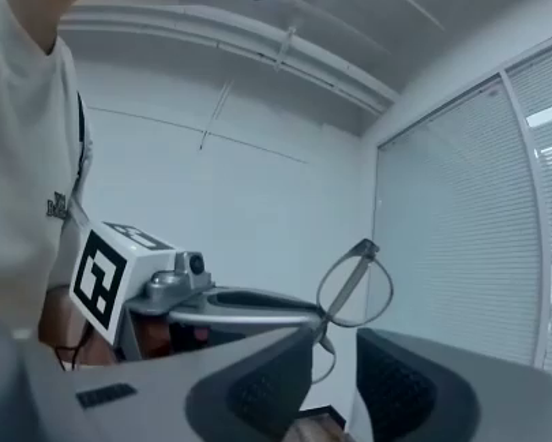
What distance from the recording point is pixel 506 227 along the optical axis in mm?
513

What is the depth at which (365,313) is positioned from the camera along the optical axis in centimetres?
128.9

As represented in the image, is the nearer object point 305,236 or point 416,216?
point 416,216

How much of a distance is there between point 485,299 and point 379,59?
2.404 m

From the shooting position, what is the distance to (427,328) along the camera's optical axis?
790 mm

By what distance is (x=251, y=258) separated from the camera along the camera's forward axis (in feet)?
4.822

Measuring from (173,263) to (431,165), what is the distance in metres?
1.335

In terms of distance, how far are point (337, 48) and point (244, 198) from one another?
6.224 ft

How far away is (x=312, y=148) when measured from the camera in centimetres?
175.9

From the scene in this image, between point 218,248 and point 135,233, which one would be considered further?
point 218,248

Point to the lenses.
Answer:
(355, 284)

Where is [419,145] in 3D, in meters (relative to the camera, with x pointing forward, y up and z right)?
(1.102, 0.520, 0.917)

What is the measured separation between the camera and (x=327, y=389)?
130.0 centimetres

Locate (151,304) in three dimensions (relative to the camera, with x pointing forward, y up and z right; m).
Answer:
(0.123, -0.052, -0.081)

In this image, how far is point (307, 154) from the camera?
5.676ft

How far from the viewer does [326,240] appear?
5.215 ft

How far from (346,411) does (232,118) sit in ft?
8.630

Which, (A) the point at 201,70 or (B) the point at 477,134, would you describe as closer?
(B) the point at 477,134
